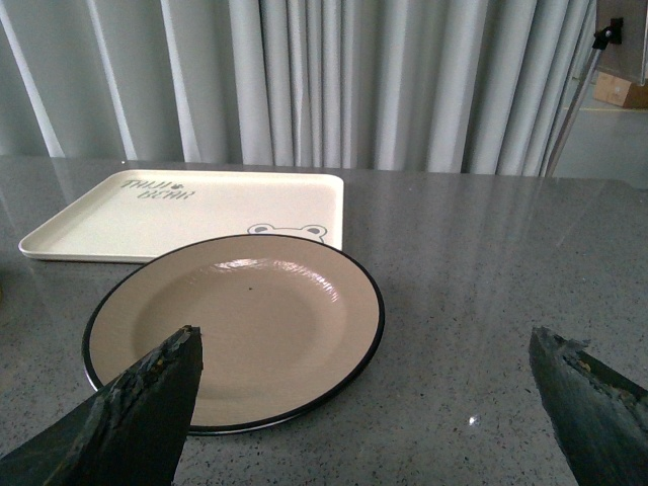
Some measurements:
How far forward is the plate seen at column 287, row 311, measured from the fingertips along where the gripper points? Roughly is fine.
8 in
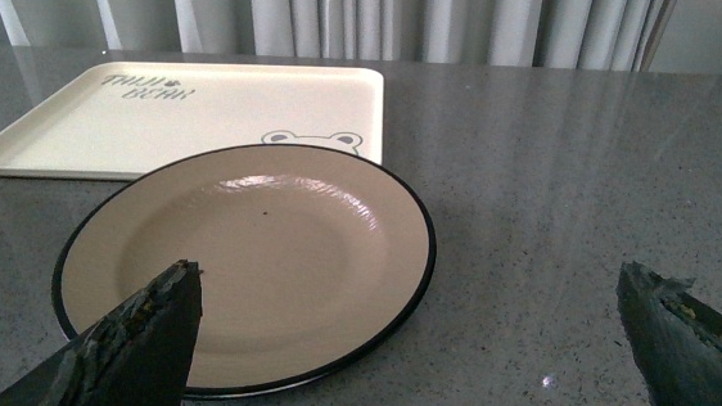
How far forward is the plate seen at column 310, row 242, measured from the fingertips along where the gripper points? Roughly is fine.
8 in
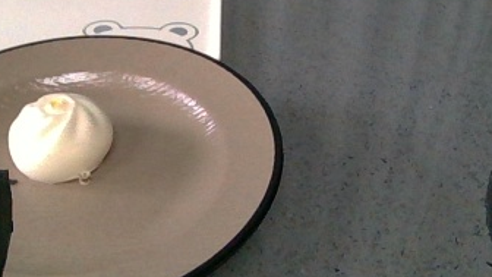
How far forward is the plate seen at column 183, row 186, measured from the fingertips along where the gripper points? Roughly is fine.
6 in
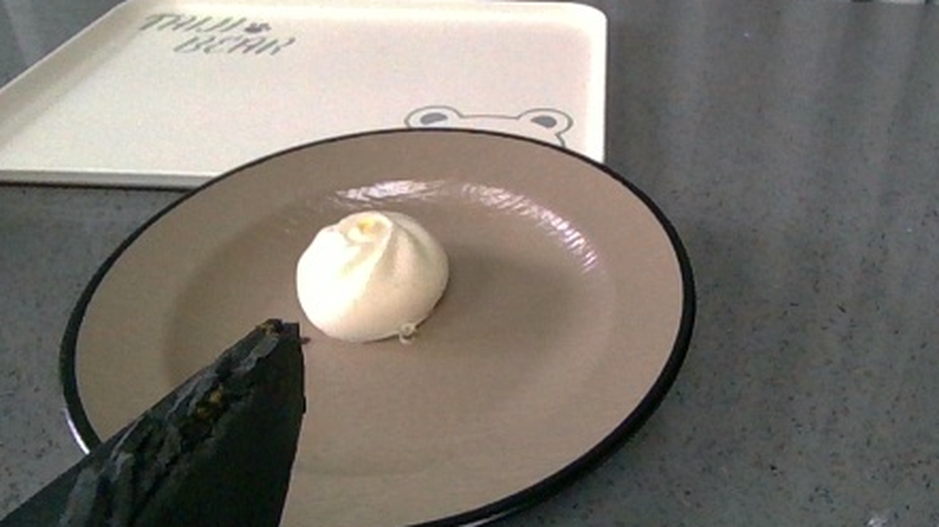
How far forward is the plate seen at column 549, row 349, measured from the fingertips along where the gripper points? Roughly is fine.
6 in
